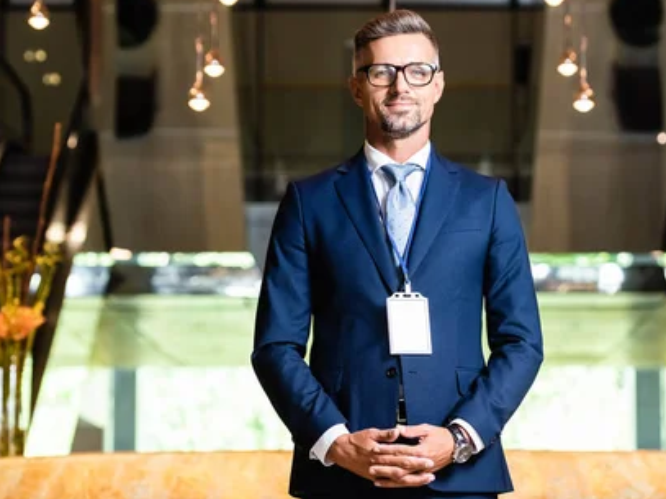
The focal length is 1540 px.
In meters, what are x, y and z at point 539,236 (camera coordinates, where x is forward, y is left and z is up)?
(12.21, -1.64, 0.10)

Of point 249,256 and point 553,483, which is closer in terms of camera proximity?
point 553,483

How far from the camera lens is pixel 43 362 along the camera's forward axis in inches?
349

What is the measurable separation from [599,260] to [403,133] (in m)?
9.49

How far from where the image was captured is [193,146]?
40.9 feet

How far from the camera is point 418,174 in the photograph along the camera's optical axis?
8.23 feet

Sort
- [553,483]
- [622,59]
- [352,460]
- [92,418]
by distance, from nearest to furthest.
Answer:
[352,460] → [553,483] → [92,418] → [622,59]

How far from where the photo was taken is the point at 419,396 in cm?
234

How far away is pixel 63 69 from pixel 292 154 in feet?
6.45

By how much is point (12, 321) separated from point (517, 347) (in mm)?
4035

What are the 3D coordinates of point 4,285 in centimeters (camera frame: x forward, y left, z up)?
(672, 142, -16)

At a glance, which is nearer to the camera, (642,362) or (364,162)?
(364,162)

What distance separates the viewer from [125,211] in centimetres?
1198

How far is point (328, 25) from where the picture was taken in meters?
13.2

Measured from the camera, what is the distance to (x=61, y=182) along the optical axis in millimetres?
10826

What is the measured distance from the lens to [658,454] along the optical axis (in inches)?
142

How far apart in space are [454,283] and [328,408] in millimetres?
291

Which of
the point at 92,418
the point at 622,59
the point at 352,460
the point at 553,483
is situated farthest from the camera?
the point at 622,59

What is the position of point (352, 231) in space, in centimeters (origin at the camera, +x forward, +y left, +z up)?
(245, -3, 3)

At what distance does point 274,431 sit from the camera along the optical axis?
1085cm

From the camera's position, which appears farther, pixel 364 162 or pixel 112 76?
pixel 112 76

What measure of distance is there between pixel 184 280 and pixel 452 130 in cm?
251

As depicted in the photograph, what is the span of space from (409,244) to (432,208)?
73mm
